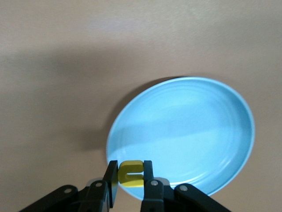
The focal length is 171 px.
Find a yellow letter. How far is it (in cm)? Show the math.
Pixel: (130, 170)
Endpoints: (130, 160), (130, 186)
Apparent size = 186 - 160 = 26 px
Physical size: about 2.2 cm
Depth = focal length * physical size / apparent size = 171 * 2.2 / 26 = 14.5 cm
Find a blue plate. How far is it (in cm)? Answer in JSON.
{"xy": [190, 132], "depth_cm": 23.9}
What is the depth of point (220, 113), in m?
0.232
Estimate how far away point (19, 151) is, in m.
0.228
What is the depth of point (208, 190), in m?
0.259
